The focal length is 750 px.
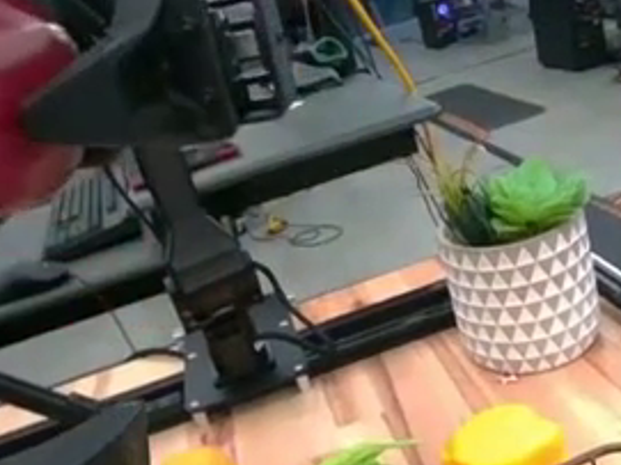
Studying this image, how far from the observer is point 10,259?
1.171 meters

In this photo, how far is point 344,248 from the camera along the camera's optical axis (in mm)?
3251

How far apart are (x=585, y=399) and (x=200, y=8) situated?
45.5 centimetres

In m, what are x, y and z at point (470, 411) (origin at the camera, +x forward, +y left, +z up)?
(0.610, -0.136, -0.151)

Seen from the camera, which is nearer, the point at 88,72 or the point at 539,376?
the point at 88,72

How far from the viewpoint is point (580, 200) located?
608 millimetres

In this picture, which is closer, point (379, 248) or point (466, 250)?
point (466, 250)

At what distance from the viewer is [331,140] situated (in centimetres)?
104.0

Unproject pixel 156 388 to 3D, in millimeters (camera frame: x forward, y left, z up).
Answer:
(775, 160, -164)

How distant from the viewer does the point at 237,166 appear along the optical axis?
3.403ft

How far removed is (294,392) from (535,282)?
0.261 meters

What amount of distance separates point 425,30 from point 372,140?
5132 mm

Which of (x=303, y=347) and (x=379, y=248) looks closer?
(x=303, y=347)

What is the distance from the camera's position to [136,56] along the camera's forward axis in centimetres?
26.1

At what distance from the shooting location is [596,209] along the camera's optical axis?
9.395ft

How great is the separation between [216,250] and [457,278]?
0.223 m

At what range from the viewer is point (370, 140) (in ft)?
3.421

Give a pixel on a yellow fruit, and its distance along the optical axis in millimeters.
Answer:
(512,456), 461 millimeters
